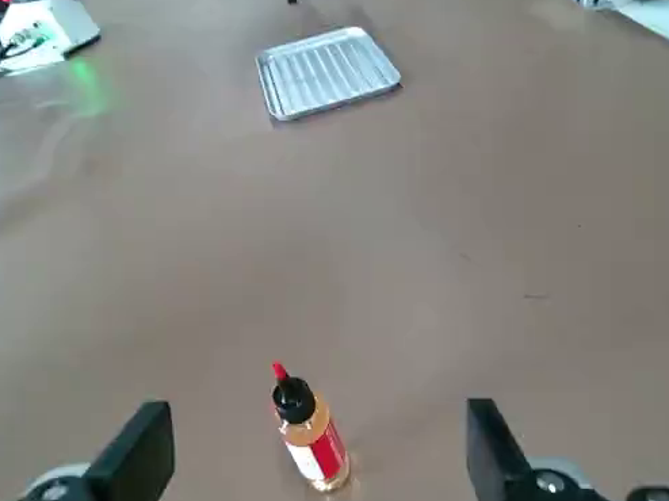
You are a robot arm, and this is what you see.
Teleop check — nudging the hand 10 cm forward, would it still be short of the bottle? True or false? true
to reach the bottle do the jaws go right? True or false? false
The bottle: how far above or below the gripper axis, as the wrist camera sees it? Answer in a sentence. In the wrist view, the vertical jog that puts the tool tip in line with the bottle is 8.4 cm down.
